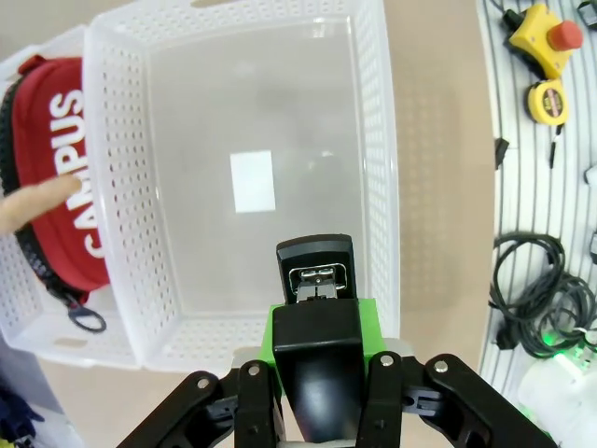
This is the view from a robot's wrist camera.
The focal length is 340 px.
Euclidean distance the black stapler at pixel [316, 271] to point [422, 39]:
23.3 centimetres
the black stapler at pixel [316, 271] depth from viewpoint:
13.8 centimetres
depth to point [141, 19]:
20.2 centimetres
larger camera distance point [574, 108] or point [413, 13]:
point [574, 108]
